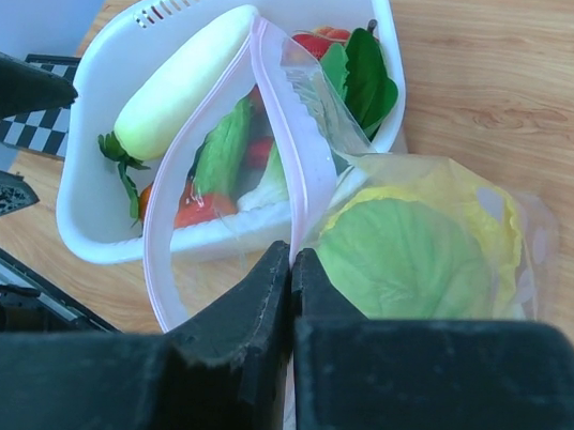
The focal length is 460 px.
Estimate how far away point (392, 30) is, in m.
0.36
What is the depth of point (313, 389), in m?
0.03
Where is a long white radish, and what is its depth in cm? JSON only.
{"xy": [156, 111], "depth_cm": 46.6}
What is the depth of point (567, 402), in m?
0.03
